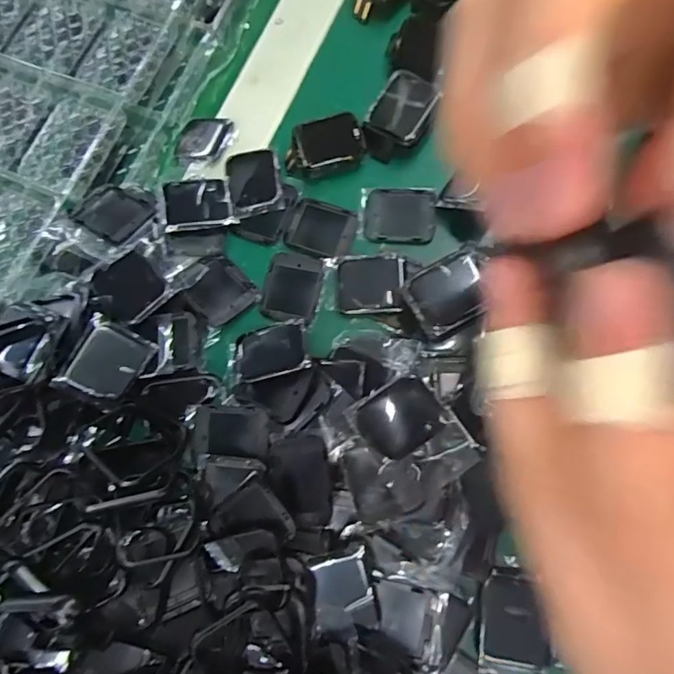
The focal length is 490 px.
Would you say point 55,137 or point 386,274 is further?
point 55,137

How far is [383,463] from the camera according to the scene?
0.233 meters

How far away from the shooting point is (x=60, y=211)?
290mm

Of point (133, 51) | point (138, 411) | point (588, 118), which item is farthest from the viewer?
point (133, 51)

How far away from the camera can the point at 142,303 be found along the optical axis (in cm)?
26.0

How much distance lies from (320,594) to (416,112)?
0.848ft

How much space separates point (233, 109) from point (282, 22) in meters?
0.074

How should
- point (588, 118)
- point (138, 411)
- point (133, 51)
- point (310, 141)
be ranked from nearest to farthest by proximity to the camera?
point (588, 118) → point (138, 411) → point (310, 141) → point (133, 51)

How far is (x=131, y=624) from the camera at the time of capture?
8.60 inches

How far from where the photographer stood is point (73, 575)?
0.745ft

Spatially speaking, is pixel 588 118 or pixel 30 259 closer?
pixel 588 118

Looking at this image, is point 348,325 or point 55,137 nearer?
point 348,325

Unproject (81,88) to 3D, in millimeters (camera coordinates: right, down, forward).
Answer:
(-162, -158, 311)

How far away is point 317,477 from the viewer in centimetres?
23.0

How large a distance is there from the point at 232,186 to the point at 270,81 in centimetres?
8.3

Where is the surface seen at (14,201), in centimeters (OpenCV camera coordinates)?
(-19.6, -8.2, 29.7)

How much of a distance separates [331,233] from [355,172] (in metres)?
0.041

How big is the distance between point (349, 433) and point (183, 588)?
0.107 m

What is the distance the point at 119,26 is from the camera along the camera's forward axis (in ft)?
1.058

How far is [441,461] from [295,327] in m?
0.103

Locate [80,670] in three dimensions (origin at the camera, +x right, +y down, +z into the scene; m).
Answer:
(-0.113, 0.148, 0.216)

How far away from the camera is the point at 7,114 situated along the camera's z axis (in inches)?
12.36

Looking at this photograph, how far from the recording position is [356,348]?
262 millimetres
